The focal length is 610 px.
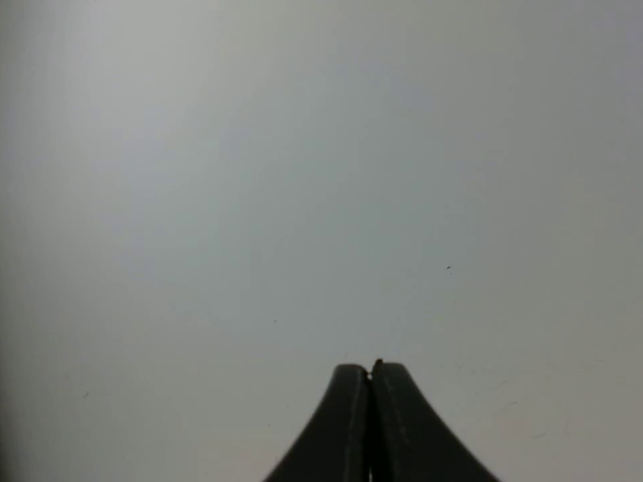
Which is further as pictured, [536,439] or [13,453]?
[13,453]

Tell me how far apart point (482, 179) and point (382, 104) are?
144mm

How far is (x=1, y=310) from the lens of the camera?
1.018 m

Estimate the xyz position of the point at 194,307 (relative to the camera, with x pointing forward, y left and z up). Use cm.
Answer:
(83.4, 17.2, -9.1)

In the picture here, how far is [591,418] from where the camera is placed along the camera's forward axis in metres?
0.622

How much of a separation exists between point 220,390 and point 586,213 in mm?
517

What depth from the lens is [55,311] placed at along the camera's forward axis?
957 millimetres

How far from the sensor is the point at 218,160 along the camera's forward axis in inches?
31.37

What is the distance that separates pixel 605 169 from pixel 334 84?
31.5 cm

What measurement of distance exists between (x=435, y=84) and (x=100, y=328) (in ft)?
1.960

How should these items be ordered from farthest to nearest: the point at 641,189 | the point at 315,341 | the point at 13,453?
1. the point at 13,453
2. the point at 315,341
3. the point at 641,189

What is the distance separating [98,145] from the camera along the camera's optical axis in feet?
2.942

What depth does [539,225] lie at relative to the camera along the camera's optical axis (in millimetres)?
624

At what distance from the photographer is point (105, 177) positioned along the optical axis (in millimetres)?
893

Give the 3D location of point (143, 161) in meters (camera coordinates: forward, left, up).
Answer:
(0.858, 0.246, 0.110)

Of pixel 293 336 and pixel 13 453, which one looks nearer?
pixel 293 336

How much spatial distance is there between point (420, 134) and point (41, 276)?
641 millimetres

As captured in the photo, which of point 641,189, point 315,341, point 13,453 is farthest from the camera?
point 13,453

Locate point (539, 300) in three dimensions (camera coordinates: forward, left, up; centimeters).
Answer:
(63.0, -23.0, -6.2)

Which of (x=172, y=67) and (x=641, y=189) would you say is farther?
(x=172, y=67)

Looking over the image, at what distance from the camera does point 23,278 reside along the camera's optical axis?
3.238ft

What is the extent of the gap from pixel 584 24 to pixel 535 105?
88 mm

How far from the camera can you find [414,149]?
67.8 cm
